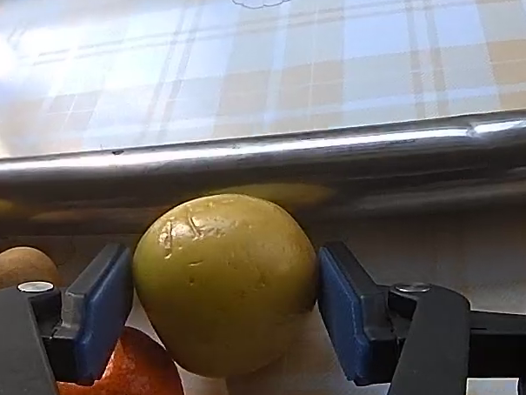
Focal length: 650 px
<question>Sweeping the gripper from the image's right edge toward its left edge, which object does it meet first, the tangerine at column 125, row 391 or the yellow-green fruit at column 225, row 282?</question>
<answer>the yellow-green fruit</answer>
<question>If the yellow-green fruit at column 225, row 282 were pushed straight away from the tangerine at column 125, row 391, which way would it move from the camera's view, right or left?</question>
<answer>right</answer>
